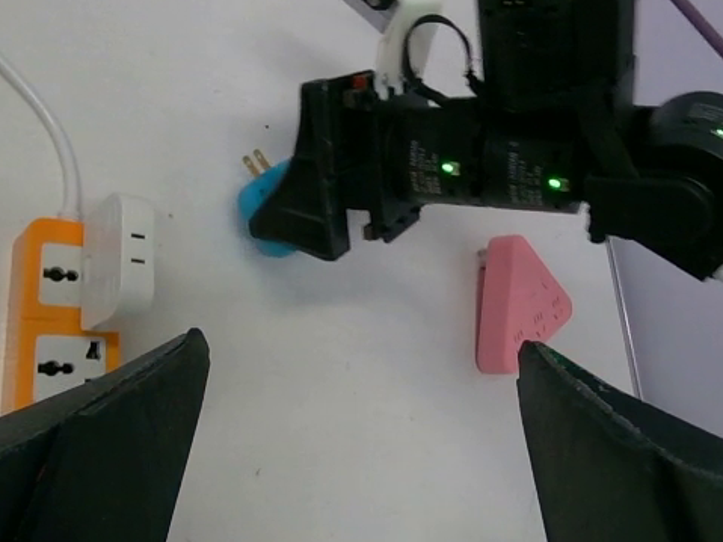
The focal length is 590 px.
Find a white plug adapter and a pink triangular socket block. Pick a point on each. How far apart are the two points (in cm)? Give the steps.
White plug adapter: pixel (119, 227), depth ≈ 28.2 cm
Pink triangular socket block: pixel (523, 302), depth ≈ 56.4 cm
Gap across the image ≈ 26.3 cm
Depth gap = 56.4 − 28.2 = 28.2 cm
Distance = √(gap across the image² + depth gap²) = √(26.3² + 28.2²) = 38.6 cm
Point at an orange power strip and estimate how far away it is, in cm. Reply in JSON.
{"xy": [52, 355], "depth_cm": 29.8}
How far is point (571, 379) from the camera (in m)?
0.11
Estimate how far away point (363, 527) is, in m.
0.43
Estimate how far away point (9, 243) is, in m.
0.33
